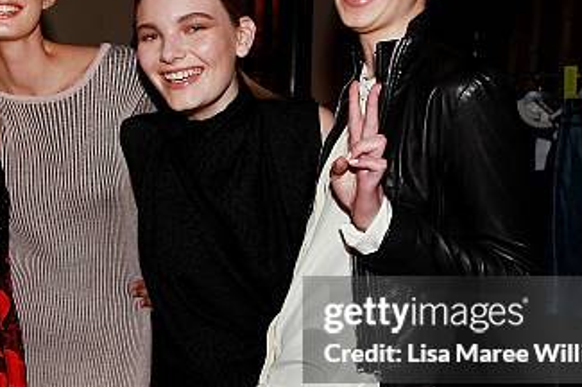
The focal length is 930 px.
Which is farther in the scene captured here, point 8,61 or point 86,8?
point 86,8

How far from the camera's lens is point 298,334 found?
1538 mm

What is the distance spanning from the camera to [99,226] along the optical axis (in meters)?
2.04

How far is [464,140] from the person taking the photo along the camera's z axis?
57.2 inches

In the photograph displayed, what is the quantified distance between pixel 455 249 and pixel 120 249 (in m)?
0.90

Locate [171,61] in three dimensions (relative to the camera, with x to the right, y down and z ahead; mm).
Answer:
(-230, -253, 1767)

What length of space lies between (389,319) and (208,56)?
0.63 meters

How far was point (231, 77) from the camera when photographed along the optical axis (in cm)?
186

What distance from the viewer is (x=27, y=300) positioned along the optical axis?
2009 mm

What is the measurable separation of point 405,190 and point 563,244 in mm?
3196

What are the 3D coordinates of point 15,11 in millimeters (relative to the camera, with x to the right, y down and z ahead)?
(-598, -396, 1973)

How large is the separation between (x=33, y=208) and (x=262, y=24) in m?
3.88

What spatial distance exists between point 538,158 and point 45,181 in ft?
10.6

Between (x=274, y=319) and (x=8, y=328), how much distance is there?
22.9 inches

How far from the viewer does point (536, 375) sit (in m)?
2.91

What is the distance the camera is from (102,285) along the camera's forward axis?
6.70 ft

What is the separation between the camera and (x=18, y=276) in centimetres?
201

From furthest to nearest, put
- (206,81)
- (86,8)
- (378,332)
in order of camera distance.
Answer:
(86,8) > (206,81) > (378,332)

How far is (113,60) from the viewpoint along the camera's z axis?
83.9 inches

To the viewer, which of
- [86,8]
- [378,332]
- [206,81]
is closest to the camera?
[378,332]

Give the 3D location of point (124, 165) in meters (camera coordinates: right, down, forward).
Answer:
(-0.37, -0.06, 2.05)

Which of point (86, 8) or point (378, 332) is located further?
point (86, 8)

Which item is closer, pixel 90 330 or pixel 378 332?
pixel 378 332
